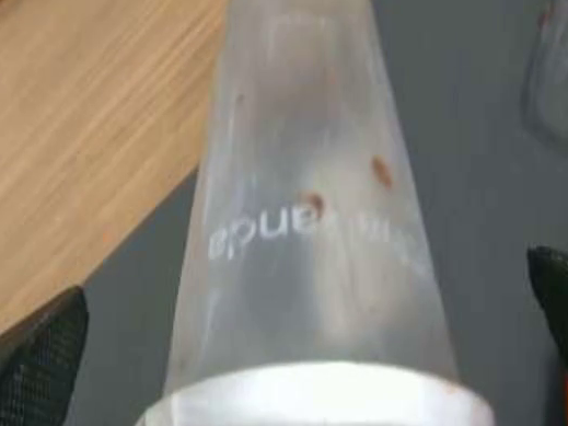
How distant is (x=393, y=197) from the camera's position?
0.140 m

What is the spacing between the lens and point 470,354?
182 mm

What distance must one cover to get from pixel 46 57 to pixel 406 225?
0.865 ft

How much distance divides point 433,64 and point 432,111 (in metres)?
0.017

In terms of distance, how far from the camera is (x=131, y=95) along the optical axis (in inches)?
11.10

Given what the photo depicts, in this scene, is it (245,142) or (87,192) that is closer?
(245,142)

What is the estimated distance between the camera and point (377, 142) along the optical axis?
5.80 inches

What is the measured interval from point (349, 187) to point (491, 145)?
0.298 ft

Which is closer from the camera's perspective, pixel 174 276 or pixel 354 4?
pixel 354 4

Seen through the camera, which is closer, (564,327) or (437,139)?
(564,327)

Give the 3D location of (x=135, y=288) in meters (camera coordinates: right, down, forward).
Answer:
(-0.068, 0.026, 0.240)

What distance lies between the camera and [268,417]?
0.352 feet

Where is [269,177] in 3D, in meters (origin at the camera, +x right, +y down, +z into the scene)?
(-0.004, -0.007, 0.145)

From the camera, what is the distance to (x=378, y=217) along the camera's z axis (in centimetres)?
13.4

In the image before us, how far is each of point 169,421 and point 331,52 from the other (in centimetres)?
9.5

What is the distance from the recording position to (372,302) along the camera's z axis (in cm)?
12.3

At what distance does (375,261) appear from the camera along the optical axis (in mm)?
128

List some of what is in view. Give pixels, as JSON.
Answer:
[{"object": "clear plastic cup", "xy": [315, 277]}]
